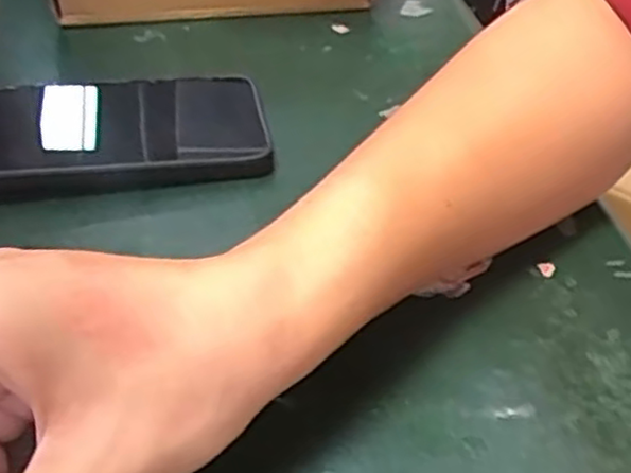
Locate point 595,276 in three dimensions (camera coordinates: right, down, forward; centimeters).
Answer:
(11.5, 1.6, 32.4)

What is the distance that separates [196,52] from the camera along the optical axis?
46.0 cm

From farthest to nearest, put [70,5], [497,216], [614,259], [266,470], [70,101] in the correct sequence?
[70,5] > [70,101] > [614,259] > [497,216] > [266,470]

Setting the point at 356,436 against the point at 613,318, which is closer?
the point at 356,436

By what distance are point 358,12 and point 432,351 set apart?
271 millimetres

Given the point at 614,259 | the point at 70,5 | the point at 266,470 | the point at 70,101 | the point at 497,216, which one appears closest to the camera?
the point at 266,470

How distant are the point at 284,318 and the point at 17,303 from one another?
7.3 centimetres

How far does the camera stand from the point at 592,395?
0.275m

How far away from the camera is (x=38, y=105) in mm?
378

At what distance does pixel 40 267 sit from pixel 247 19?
30.9cm

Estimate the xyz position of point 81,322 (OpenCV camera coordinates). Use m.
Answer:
(-0.060, 0.022, 0.200)

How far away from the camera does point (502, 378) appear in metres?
0.279

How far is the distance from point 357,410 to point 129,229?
143mm

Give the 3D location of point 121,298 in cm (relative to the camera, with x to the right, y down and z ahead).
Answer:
(-5.2, 1.7, 20.6)

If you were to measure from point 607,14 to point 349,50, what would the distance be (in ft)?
0.518

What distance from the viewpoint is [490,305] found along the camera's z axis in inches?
12.22

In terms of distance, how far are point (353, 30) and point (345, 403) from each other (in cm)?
27.4

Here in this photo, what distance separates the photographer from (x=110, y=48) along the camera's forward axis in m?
0.454

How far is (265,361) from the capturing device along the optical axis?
0.220m

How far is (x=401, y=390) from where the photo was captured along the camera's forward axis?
276mm

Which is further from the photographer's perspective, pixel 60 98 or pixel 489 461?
pixel 60 98

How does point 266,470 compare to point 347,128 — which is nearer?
point 266,470

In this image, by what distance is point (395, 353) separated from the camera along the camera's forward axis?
28.9 centimetres
